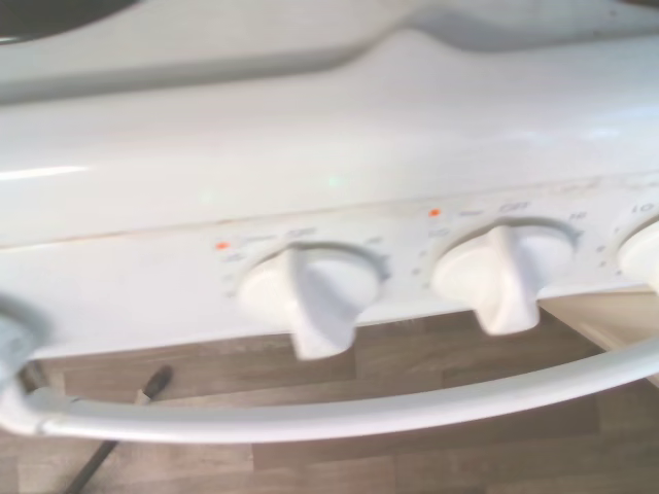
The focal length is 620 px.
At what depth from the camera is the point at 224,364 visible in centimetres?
107.9

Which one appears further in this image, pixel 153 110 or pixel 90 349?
pixel 90 349

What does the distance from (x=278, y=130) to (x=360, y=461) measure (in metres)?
1.000

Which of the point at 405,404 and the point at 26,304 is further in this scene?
the point at 405,404

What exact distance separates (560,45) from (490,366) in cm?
96.9

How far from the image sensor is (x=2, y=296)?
0.210 meters

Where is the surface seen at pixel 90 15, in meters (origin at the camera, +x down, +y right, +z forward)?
(-0.067, -0.071, 0.178)

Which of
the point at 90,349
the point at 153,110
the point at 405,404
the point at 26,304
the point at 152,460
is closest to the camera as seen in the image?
the point at 153,110

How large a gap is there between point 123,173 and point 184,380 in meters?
0.965

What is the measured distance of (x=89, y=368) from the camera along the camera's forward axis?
1078mm

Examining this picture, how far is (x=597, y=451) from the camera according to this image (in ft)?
3.604

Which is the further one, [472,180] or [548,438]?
[548,438]

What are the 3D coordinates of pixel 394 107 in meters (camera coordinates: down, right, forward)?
(-0.039, 0.015, 0.168)

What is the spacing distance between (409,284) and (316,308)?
49mm

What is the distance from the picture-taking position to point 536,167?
18.3cm

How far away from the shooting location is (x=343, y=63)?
18.1cm

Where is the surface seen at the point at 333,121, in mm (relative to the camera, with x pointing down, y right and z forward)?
(-35, -1, 167)

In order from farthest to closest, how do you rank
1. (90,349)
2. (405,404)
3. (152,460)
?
(152,460) → (405,404) → (90,349)

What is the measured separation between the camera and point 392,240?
8.22 inches

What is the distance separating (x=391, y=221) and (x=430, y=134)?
0.125 feet

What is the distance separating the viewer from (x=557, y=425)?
43.26 inches

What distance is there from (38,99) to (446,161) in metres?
0.117

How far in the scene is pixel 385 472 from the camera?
1.082 m
